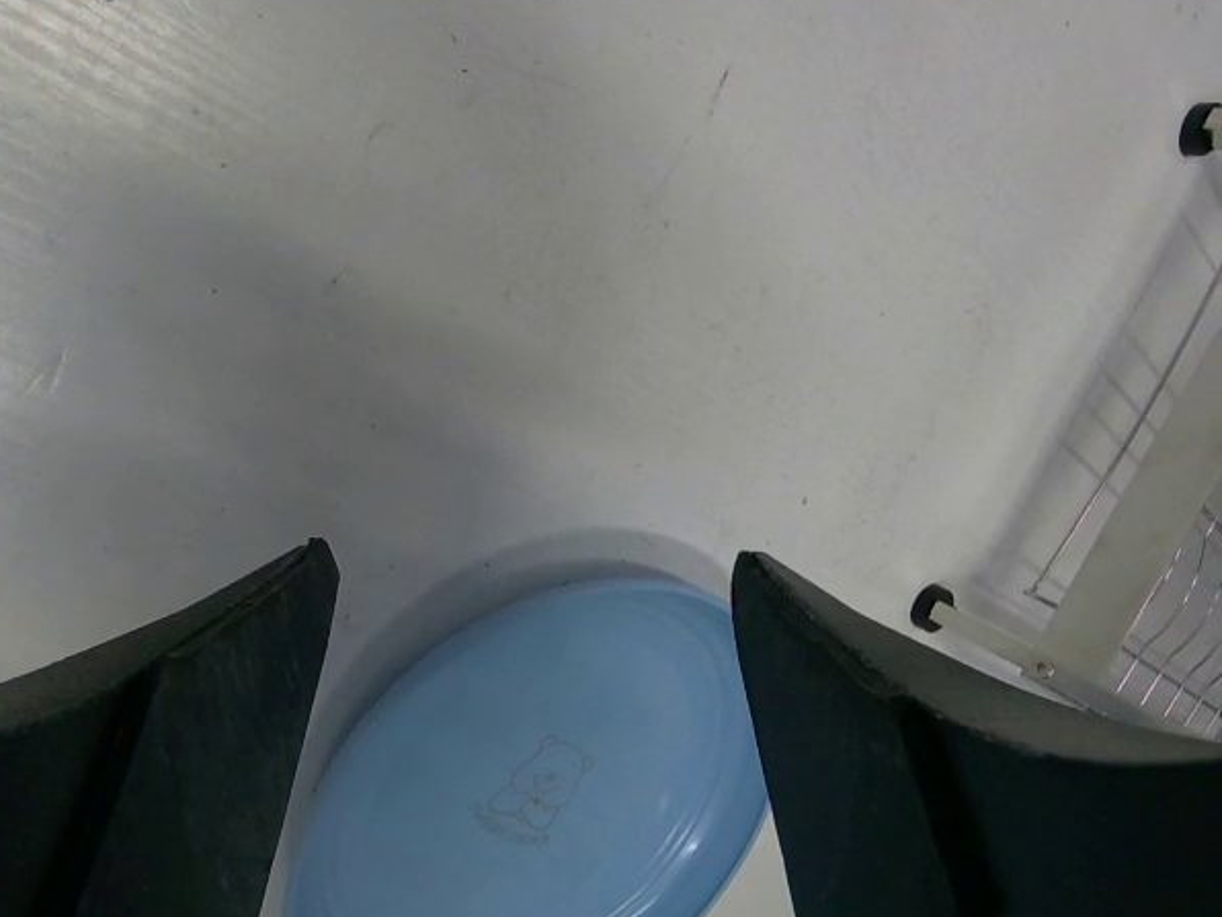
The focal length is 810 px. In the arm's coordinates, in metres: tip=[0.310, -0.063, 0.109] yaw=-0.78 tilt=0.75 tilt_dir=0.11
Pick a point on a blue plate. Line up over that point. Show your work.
Blue plate: pixel (550, 790)
Where the gripper would land: (372, 433)
Offset right in the image ≈ 0.058 m
Offset up in the image ≈ -0.150 m
Image right, in the arm's axes = (cos(yaw), sin(yaw)) = (cos(-0.78), sin(-0.78)) = (0.711, -0.703)
Image up, in the arm's axes = (-sin(yaw), cos(yaw)) = (0.703, 0.711)
Move = offset right × image right + offset up × image up = 0.058 × (0.711, -0.703) + (-0.150) × (0.703, 0.711) = (-0.064, -0.147) m
New position = tip + move = (0.310, -0.063) + (-0.064, -0.147) = (0.246, -0.210) m
Distance to move = √((-0.064)² + (-0.147)²) = 0.160 m
Lined up already (within 0.02 m)? 0.160 ≥ 0.02, so no
